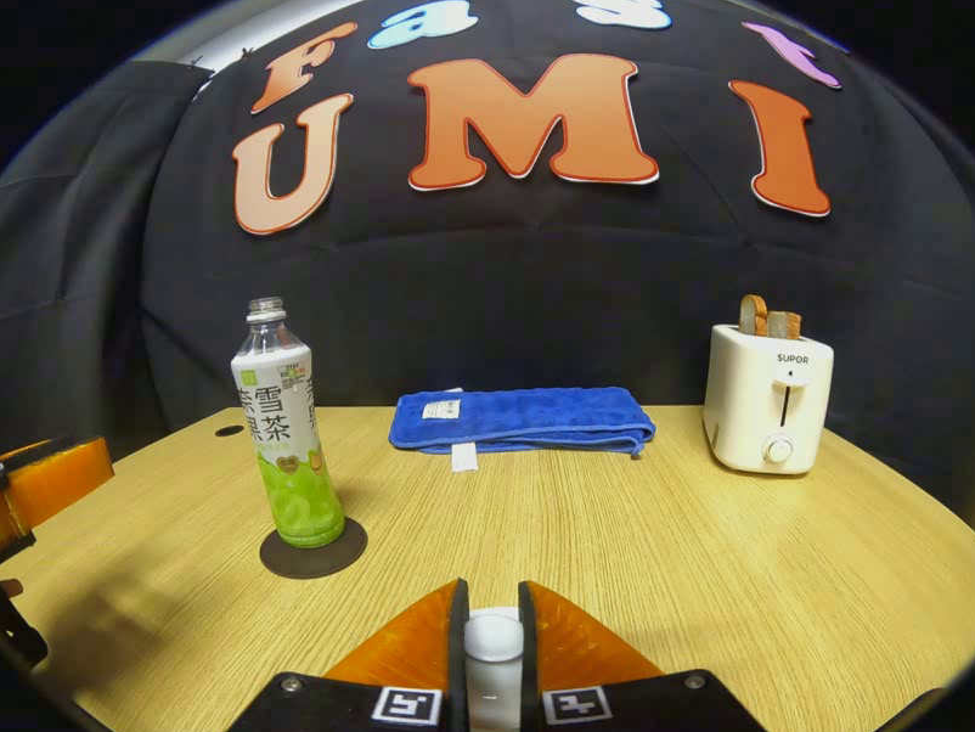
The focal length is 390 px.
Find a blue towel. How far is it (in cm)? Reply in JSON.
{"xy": [519, 417], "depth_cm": 56.5}
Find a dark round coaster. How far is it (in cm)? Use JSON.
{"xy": [287, 561], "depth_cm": 27.4}
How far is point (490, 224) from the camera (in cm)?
55.1
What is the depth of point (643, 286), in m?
0.55
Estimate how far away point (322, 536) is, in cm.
29.8
